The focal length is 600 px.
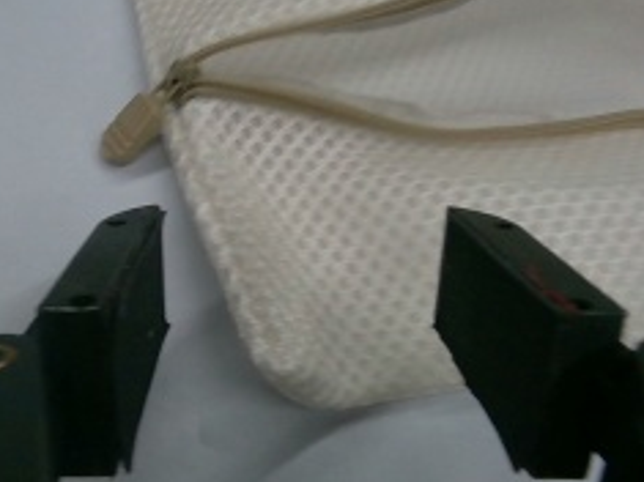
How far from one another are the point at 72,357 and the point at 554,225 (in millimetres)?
119

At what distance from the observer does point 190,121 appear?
0.500 feet

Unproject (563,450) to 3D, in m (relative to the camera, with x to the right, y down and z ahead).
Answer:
(0.031, 0.027, 0.082)

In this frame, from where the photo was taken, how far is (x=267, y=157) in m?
0.16

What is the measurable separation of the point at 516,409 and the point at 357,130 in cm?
9.9

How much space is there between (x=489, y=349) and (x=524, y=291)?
13 mm

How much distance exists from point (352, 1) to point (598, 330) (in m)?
0.13

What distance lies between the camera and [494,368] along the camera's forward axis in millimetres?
88

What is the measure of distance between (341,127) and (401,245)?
40mm

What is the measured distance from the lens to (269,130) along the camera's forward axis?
158 mm

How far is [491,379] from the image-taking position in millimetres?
90

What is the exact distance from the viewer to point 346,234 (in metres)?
0.15

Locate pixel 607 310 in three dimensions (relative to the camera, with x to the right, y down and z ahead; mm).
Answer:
(33, 8, 76)

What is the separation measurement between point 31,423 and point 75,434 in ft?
0.06

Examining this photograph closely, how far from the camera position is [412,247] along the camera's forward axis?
14.4 centimetres

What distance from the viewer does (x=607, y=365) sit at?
0.08 meters

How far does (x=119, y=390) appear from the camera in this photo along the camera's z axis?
0.07 meters

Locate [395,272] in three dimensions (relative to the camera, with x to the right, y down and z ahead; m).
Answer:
(0.016, 0.007, 0.140)
